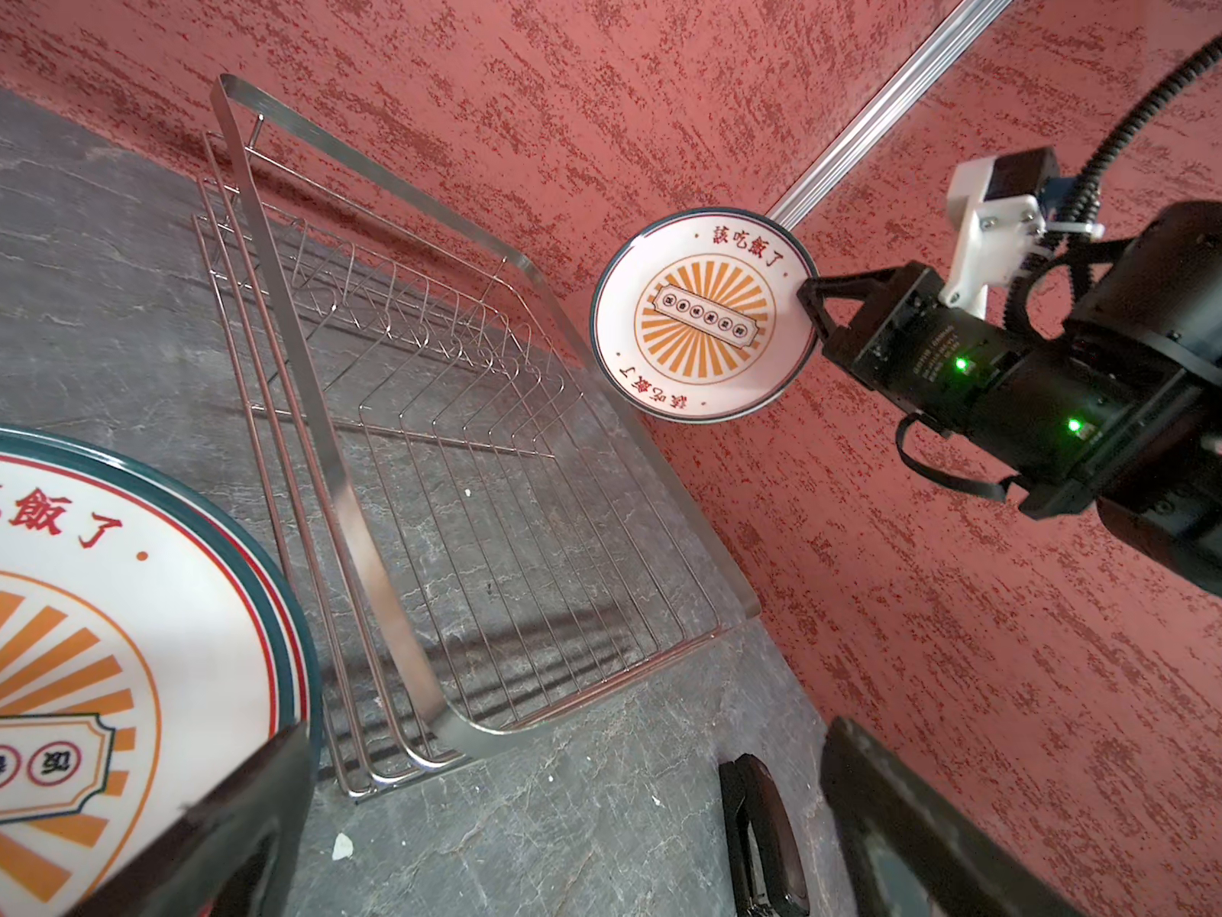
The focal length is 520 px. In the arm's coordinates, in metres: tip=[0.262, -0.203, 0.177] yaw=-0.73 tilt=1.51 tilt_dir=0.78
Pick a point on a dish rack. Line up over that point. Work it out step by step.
Dish rack: pixel (509, 565)
Where the gripper would land: below the picture
Gap right in the picture ≈ 0.090 m
Gap up in the picture ≈ 0.246 m
Picture right, in the arm's axes = (cos(yaw), sin(yaw)) = (cos(-0.73), sin(-0.73)) = (0.745, -0.667)
Picture up, in the arm's axes = (-sin(yaw), cos(yaw)) = (0.667, 0.745)
Move = gap right × picture right + gap up × picture up = 0.090 × (0.745, -0.667) + 0.246 × (0.667, 0.745) = (0.231, 0.123) m
New position = tip + move = (0.262, -0.203) + (0.231, 0.123) = (0.493, -0.080) m
Length of the move = √(0.231² + 0.123²) = 0.262 m
Lined up to begin with (within 0.02 m)? 0.262 ≥ 0.02, so no
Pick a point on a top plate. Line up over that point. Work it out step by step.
Top plate: pixel (703, 332)
Where the gripper would land: below the picture
Gap right in the picture ≈ 0.119 m
Gap up in the picture ≈ 0.353 m
Picture right, in the arm's axes = (cos(yaw), sin(yaw)) = (cos(-0.73), sin(-0.73)) = (0.745, -0.667)
Picture up, in the arm's axes = (-sin(yaw), cos(yaw)) = (0.667, 0.745)
Move = gap right × picture right + gap up × picture up = 0.119 × (0.745, -0.667) + 0.353 × (0.667, 0.745) = (0.324, 0.184) m
New position = tip + move = (0.262, -0.203) + (0.324, 0.184) = (0.586, -0.019) m
Length of the move = √(0.324² + 0.184²) = 0.373 m
Lined up to begin with (within 0.02 m)? 0.373 ≥ 0.02, so no
